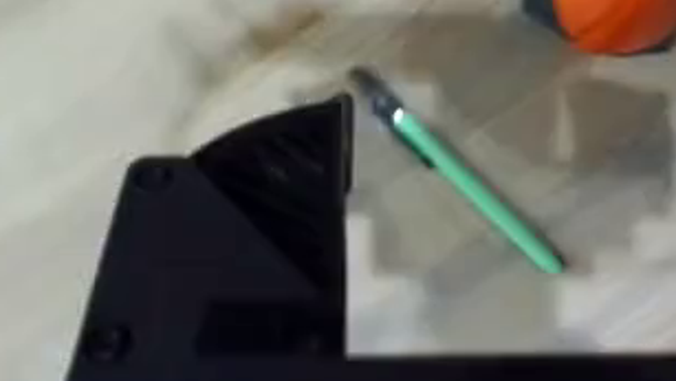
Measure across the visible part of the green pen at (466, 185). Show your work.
Physical span ≈ 14.3 cm
Opposite edges: (351, 71), (555, 272)
Span in the image = √((555 - 351)² + (272 - 71)²) = 286 px
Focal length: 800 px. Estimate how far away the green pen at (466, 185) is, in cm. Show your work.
Depth = focal length · physical span / span in the image = 800 · 14.3 / 286 = 40.0 cm
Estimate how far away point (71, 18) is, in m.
0.423
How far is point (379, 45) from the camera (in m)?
0.416
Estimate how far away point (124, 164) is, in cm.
41.6
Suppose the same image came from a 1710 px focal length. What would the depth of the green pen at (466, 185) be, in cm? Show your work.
Depth = focal length · physical span / span in the image = 1710 · 14.3 / 286 = 85.5 cm
